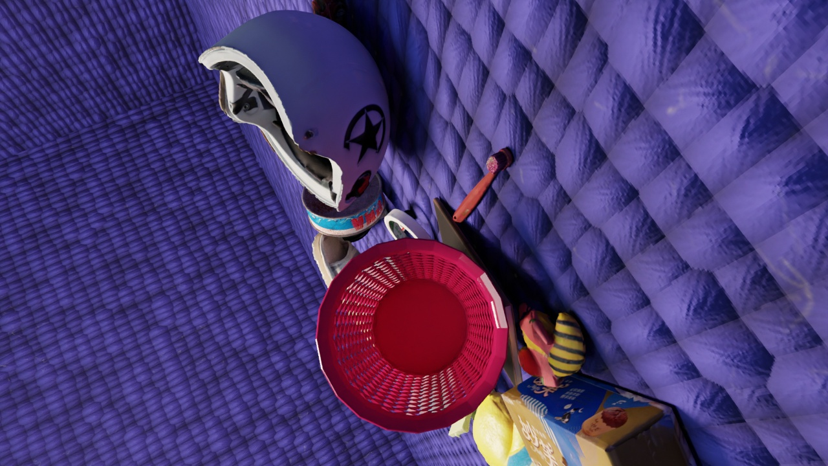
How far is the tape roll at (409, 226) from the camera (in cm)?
86.7
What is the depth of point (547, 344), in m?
0.556
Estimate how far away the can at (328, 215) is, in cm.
96.1
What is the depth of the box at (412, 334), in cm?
89.5
